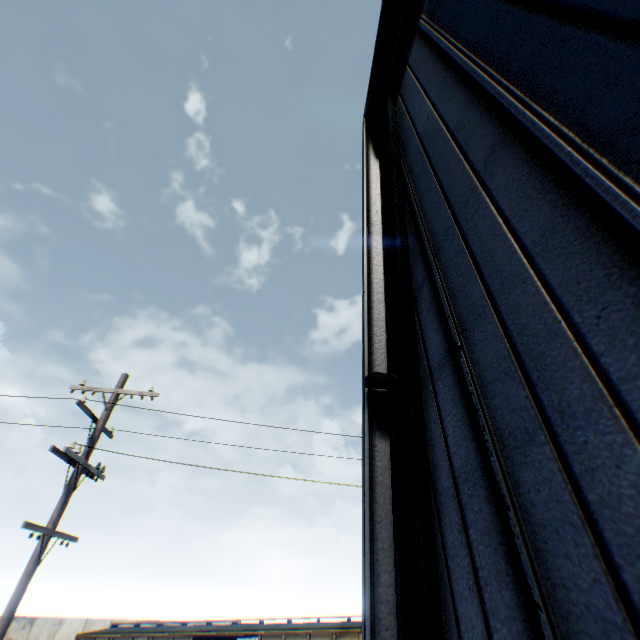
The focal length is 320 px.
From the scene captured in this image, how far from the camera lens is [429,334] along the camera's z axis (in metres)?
2.91

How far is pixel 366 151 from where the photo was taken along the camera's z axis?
5.36 meters

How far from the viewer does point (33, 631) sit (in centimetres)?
1584

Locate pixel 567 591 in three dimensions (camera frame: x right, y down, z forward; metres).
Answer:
(1.02, 1.12, 1.32)

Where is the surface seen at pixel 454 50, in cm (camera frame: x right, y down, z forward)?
(130, -260, 309)

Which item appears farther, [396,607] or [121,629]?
[121,629]

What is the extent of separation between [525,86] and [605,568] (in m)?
2.49

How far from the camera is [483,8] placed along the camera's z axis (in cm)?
261

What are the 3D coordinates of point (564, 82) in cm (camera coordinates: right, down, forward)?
(127, -123, 166)

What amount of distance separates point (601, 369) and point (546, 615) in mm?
1115

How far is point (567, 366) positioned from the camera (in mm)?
1447

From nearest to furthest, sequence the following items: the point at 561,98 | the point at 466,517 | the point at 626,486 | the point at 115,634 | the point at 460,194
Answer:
the point at 626,486, the point at 561,98, the point at 466,517, the point at 460,194, the point at 115,634

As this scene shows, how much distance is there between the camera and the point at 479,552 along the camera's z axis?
6.21 ft

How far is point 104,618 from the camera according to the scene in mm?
16469

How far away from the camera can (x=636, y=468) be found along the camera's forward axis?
1125 millimetres

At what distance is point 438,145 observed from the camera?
3207mm

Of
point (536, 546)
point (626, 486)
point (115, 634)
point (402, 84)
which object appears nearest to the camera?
point (626, 486)

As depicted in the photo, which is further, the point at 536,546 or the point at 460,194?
the point at 460,194

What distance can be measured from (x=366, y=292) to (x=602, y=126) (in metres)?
2.78

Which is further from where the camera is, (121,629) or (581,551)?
(121,629)

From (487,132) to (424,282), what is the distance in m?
1.31

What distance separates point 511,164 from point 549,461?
173cm

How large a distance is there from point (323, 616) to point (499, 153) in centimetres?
1511
